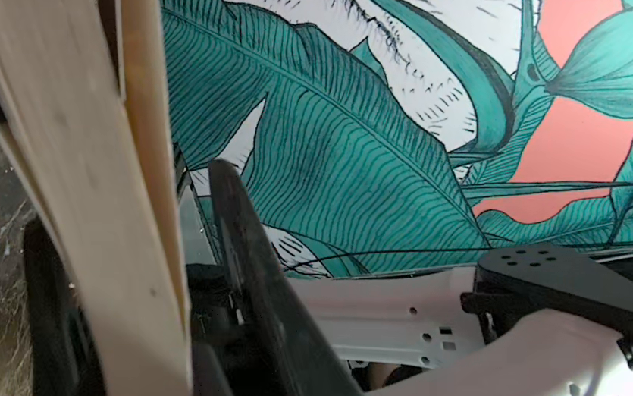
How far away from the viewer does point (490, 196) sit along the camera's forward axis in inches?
33.92

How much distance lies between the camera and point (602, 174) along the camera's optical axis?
0.845m

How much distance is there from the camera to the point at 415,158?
0.830 m

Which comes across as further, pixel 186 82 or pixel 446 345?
pixel 186 82

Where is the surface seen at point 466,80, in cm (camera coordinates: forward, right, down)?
(76.7, 18.9, -15.3)

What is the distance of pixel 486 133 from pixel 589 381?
1.661 ft

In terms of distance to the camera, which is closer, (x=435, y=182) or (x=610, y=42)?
(x=610, y=42)

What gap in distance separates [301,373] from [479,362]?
0.693 feet

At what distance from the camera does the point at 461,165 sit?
83.6cm

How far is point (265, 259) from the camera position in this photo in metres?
0.151

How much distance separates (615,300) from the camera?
0.367 meters

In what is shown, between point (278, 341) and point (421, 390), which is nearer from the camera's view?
point (278, 341)

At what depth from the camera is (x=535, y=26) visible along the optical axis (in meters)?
0.730

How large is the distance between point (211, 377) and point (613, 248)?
3.000ft

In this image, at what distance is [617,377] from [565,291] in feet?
0.162

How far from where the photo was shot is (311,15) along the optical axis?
2.341ft

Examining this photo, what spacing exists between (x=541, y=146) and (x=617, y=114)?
3.46 inches

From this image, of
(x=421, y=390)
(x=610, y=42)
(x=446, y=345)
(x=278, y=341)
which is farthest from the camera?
(x=610, y=42)

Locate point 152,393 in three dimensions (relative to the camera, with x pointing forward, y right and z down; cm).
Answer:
(7.9, -2.5, 2.7)

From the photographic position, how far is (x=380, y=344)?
1.538 feet

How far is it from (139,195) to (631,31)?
79.6cm

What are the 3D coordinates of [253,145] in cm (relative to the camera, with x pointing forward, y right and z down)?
(81.8, -10.0, -7.6)

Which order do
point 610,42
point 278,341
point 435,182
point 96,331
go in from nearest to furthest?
1. point 96,331
2. point 278,341
3. point 610,42
4. point 435,182
